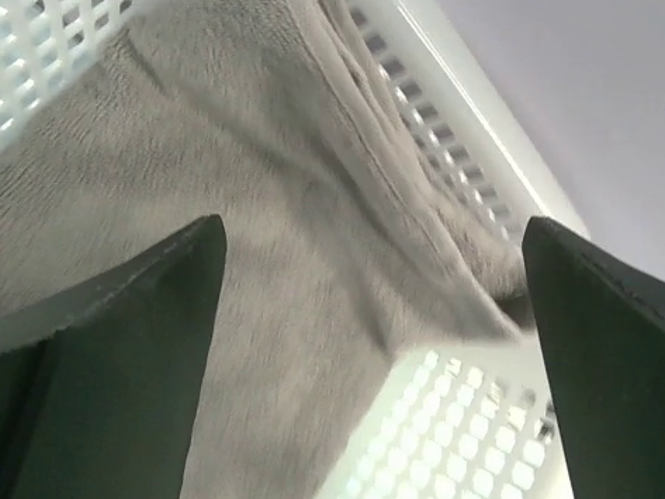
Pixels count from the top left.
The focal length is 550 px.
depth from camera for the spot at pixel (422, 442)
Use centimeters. 32.2 centimeters
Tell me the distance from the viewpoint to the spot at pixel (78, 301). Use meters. 0.094 meters
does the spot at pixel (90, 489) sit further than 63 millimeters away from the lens yes
